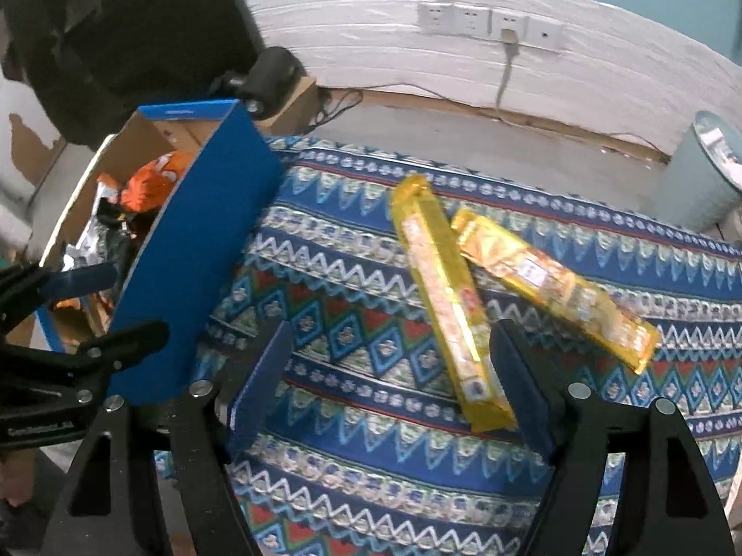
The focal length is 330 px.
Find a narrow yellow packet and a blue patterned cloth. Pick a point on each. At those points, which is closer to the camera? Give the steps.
Narrow yellow packet: at (440, 271), depth: about 24.6 cm
Blue patterned cloth: at (366, 477), depth: about 21.4 cm
Depths: 21.4 < 24.6
Closer: blue patterned cloth
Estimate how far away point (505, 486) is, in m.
0.200
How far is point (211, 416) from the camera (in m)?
0.065
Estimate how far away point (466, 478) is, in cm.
20.8
